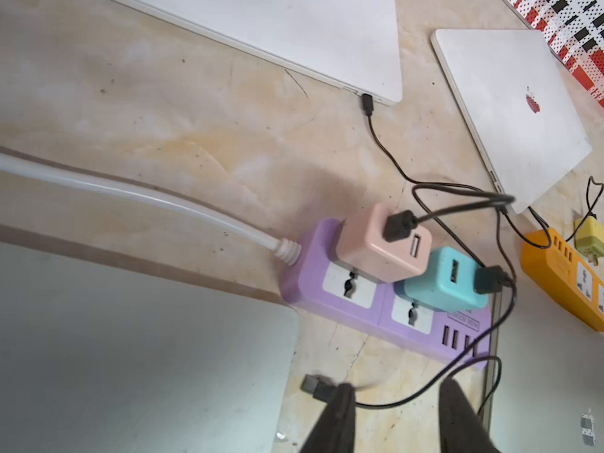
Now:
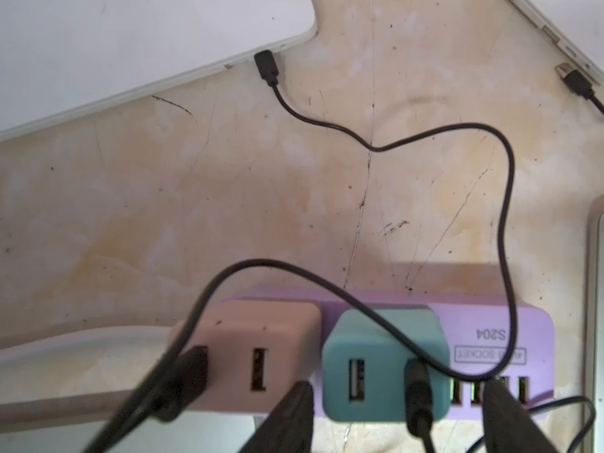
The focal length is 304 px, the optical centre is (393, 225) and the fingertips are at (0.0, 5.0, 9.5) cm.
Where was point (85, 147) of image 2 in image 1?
[219, 65]
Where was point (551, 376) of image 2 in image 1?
[487, 345]
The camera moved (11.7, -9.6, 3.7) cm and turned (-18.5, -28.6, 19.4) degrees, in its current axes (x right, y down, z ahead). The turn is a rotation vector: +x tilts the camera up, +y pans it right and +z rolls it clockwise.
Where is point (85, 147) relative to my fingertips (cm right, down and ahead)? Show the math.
Match in image 1: (219, 65)
Lens distortion: small
With the camera's turn undone = (219, 65) rotated by (18.5, 28.6, -19.4) degrees = (312, 10)
Disparity in x = 312 − 85 = 227 px
Pixels from centre = 312 − 393 = -81 px
Depth = (focal length × move right − pixels from centre × move ahead) / disparity = (304 × 11.7 − (-81) × 3.7) / 227 = (3556.8 − (-299.7)) / 227 = 3856.5 / 227 = 17.0 cm
Right of the camera ≈ -17.3 cm
Down from the camera ≈ -4.1 cm
From the fingertips = (right, down, depth) − fingertips = (-17.3, -4.1, 17.0) − (0.0, 5.0, 9.5) = (-17.3, -9.1, 7.5) cm
Would closing now pinch that exact spot? no
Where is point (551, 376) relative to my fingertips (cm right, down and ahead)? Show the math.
Match in image 1: (487, 345)
Lens distortion: small
With the camera's turn undone = (487, 345) rotated by (18.5, 28.6, -19.4) degrees = (721, 185)
Disparity in y = 185 − 376 = -191 px
Pixels from centre = 185 − 225 = -40 px
Depth = (focal length × move down − pixels from centre × move ahead) / disparity = (304 × (-9.6) − (-40) × 3.7) / (-191) = (-2918.4 − (-148)) / (-191) = -2770.4 / (-191) = 14.5 cm
Right of the camera ≈ 7.5 cm
Down from the camera ≈ 6.8 cm
From the fingertips = (right, down, depth) − fingertips = (7.5, 6.8, 14.5) − (0.0, 5.0, 9.5) = (7.5, 1.8, 5.0) cm
Would closing now pinch that exact spot? no
